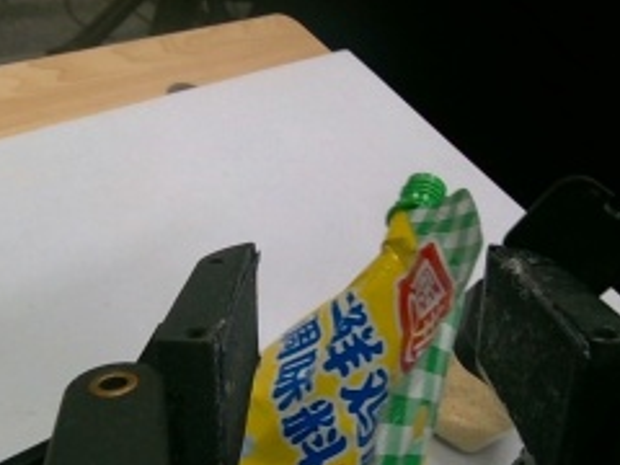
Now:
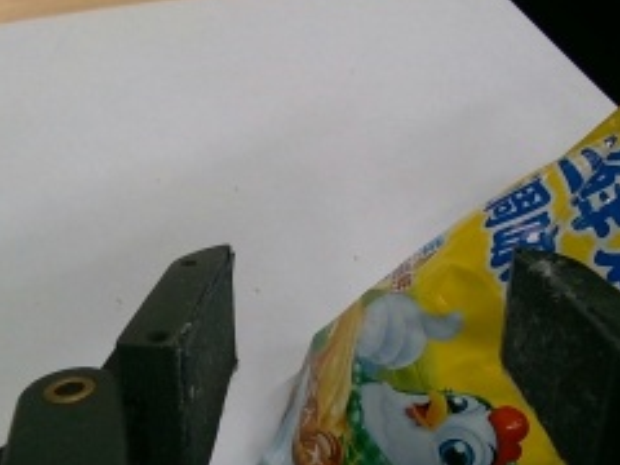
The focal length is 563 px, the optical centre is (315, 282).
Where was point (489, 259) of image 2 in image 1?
[272, 391]
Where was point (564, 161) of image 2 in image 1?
[335, 302]
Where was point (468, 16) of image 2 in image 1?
[343, 106]
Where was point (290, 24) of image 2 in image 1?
[168, 136]
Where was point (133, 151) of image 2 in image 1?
[9, 280]
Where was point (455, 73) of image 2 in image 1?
[328, 163]
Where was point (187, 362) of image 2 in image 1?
on the gripper
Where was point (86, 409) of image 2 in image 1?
on the gripper
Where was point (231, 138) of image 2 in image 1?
[105, 255]
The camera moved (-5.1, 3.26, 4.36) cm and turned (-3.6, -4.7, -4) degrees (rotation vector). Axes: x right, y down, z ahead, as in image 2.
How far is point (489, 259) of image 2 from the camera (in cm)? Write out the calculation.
Match in image 1: (272, 391)
Lens distortion: small
Corrected for the turn = (272, 391) rotated by (3.6, 4.7, 4) degrees = (312, 353)
Parallax in x = 312 - 489 = -177 px
Pixels from centre = 312 - 315 = -3 px
Depth = (focal length * move right - pixels from centre * move ahead) / parallax = (563 * (-5.1) - (-3) * 4.36) / (-177) = (-2871.3 - (-13.08)) / (-177) = -2858.22 / (-177) = 16.1 cm
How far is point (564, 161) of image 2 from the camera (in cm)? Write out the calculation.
Match in image 1: (335, 302)
Lens distortion: small
Corrected for the turn = (335, 302) rotated by (3.6, 4.7, 4) degrees = (381, 270)
Parallax in x = 381 - 564 = -183 px
Pixels from centre = 381 - 315 = 66 px
Depth = (focal length * move right - pixels from centre * move ahead) / parallax = (563 * (-5.1) - 66 * 4.36) / (-183) = (-2871.3 - 287.76) / (-183) = -3159.06 / (-183) = 17.3 cm
